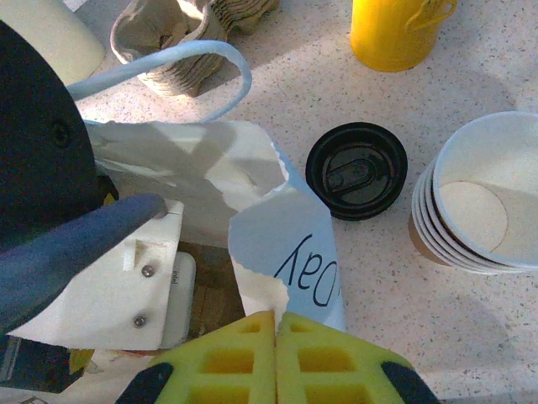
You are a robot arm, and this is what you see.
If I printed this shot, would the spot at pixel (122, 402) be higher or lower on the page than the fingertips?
In the shot, the spot at pixel (122, 402) appears lower than the fingertips.
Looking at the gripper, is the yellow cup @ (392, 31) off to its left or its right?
Easy: right.
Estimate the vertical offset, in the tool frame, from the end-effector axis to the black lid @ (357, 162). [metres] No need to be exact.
The gripper's vertical error to the black lid @ (357, 162), expressed in its own frame, is 0.03 m down.
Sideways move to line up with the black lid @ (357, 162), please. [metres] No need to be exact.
Maybe 0.08 m right.
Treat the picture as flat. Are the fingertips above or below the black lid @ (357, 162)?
The fingertips appear below the black lid @ (357, 162) in the picture.
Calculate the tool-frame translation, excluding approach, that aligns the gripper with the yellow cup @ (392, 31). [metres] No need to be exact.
The gripper should go 0.11 m right and 0.08 m up.
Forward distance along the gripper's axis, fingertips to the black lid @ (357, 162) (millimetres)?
About 234 mm.
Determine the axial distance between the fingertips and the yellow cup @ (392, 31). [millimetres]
About 278 mm along the axis.
